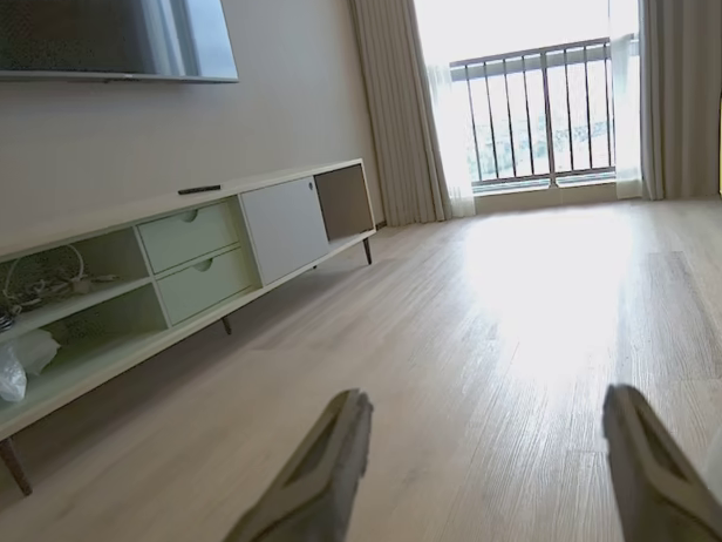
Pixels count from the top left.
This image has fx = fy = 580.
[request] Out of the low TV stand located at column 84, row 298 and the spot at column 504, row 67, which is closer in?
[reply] low TV stand located at column 84, row 298
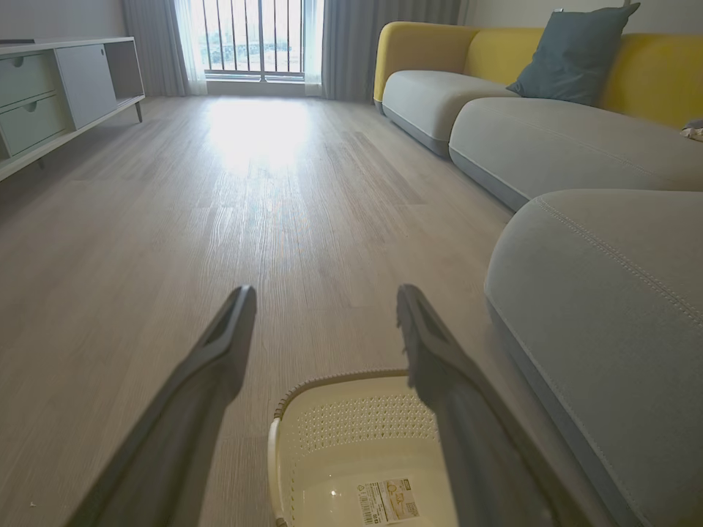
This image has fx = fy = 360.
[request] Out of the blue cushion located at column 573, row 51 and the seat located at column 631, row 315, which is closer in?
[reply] seat
